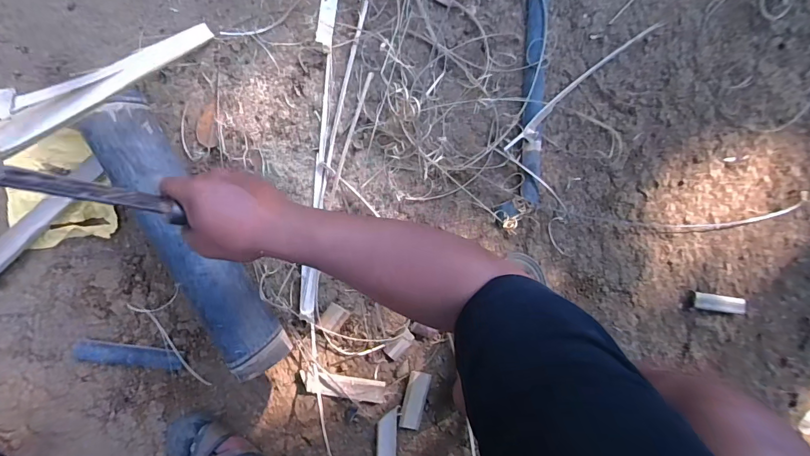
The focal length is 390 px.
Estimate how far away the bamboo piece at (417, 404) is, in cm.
68.4
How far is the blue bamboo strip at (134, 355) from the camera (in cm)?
63.4
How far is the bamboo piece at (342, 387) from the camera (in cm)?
66.7
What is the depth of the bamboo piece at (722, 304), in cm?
72.7
